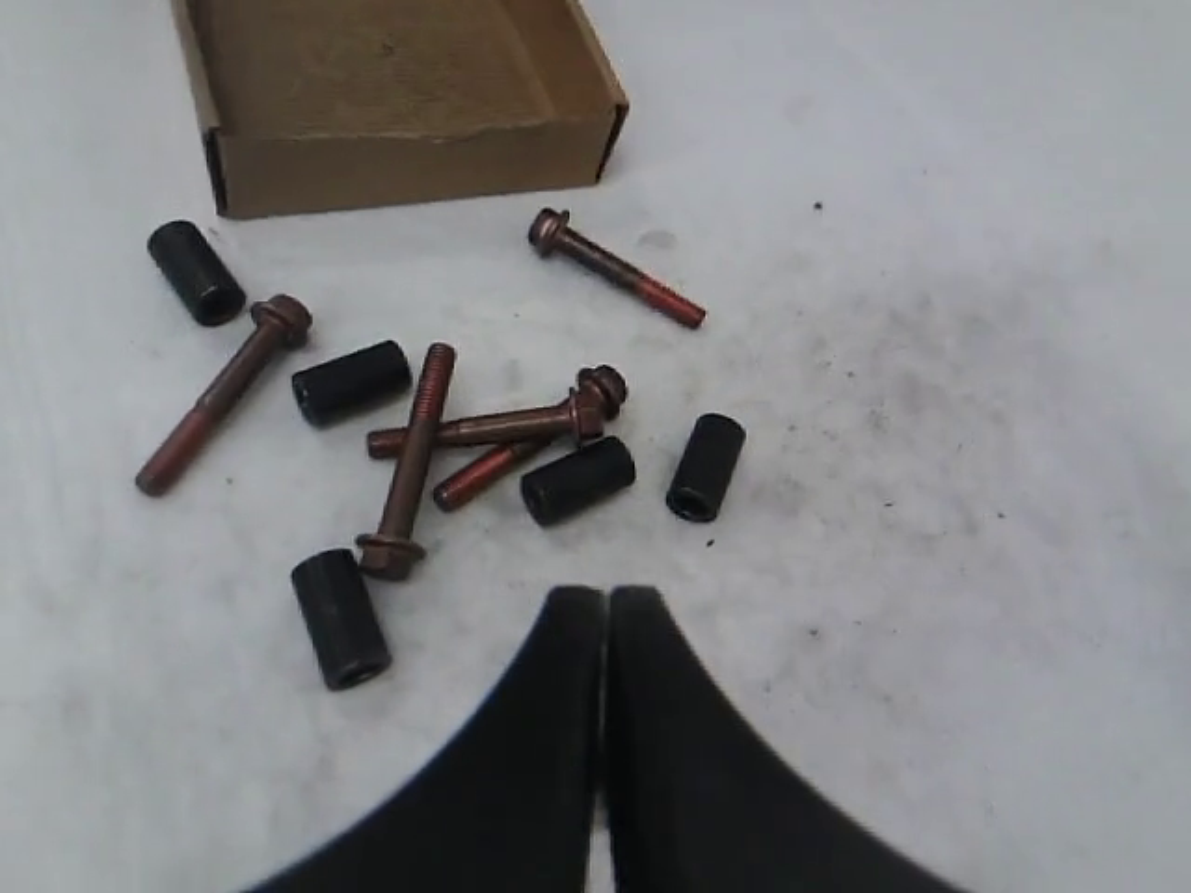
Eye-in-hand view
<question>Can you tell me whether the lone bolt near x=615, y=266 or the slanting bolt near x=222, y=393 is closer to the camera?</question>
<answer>slanting bolt</answer>
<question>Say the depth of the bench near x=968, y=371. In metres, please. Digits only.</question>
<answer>0.361</answer>
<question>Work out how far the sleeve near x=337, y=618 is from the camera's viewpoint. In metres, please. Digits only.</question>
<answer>0.243</answer>
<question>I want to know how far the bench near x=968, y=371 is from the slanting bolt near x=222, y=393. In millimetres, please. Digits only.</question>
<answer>271</answer>
